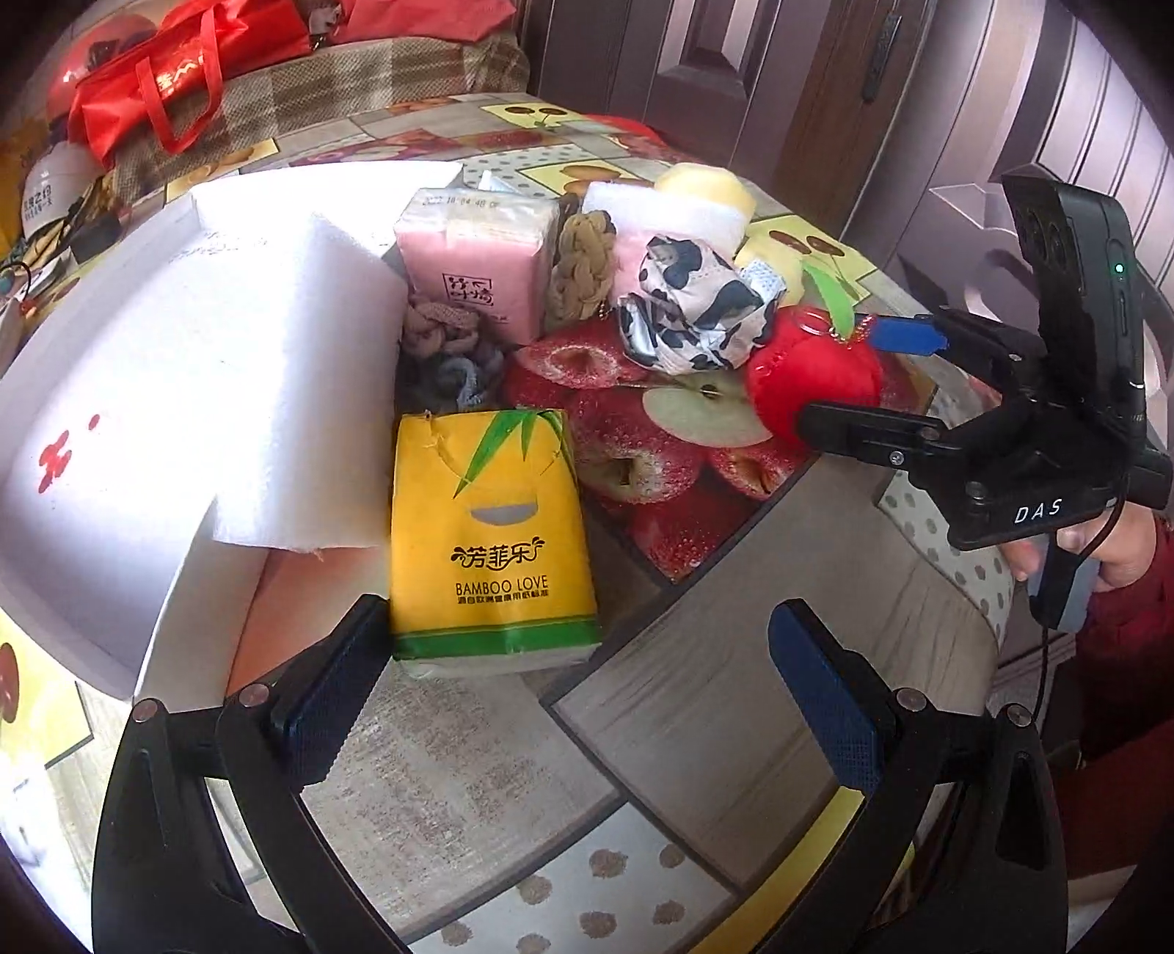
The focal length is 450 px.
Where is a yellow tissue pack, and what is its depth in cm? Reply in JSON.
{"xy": [495, 536], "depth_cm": 11.3}
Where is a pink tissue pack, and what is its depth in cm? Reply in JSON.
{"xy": [477, 257], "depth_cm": 13.5}
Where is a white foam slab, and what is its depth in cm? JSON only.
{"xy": [294, 381], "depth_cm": 9.6}
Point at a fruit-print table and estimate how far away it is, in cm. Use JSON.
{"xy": [734, 696], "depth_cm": 12.4}
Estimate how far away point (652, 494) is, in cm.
16.1
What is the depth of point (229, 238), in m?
0.222
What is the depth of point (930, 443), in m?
0.107
